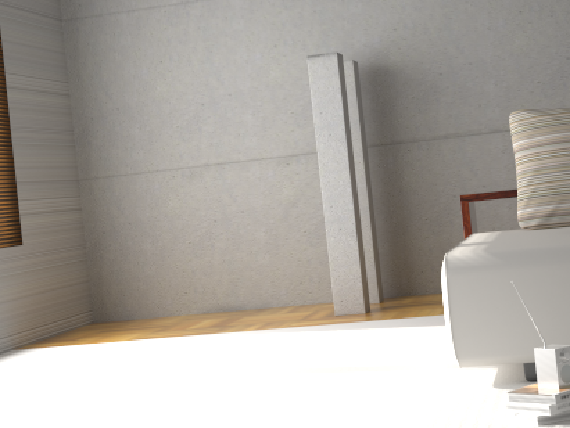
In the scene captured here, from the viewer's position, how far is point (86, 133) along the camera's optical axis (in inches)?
364

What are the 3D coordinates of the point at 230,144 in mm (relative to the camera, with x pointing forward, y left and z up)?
(9008, 398, 512)

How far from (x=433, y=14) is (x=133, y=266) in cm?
290

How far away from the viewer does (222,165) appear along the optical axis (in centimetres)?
903

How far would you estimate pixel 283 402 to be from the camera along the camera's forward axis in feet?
16.0

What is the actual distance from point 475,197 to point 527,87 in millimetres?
2505

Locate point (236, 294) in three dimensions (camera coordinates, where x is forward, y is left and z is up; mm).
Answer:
(9044, 357, -589)

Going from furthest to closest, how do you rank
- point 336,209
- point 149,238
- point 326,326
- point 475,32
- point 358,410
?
point 149,238 > point 475,32 > point 336,209 > point 326,326 > point 358,410

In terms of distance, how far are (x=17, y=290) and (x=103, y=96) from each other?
1.83 m

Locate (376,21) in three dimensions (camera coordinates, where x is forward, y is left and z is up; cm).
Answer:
(873, -66, 138)

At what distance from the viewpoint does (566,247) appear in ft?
15.2

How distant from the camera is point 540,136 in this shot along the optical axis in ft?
19.8

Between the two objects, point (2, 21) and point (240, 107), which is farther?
point (240, 107)

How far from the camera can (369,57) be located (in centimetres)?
875

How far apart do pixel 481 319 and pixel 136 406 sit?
1.51 m

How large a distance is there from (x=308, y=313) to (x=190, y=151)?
164 cm

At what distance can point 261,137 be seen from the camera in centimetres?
896

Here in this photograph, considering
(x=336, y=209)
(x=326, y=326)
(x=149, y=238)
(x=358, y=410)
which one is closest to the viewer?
(x=358, y=410)

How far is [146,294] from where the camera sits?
9203 mm

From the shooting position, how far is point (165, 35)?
29.8 ft

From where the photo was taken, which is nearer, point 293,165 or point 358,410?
point 358,410

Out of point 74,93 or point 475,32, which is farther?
point 74,93

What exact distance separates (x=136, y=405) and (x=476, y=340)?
4.86 ft
